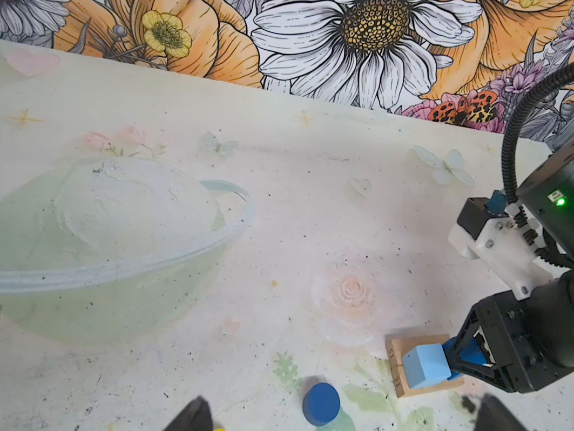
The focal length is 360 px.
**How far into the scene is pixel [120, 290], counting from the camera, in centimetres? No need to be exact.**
35 cm.

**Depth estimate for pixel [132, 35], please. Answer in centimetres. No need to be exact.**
51 cm.

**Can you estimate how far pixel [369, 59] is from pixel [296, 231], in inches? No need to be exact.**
12 in.

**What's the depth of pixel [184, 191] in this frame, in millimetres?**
426 mm.

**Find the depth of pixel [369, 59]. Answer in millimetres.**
562 mm.

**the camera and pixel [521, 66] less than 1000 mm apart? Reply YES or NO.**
YES.

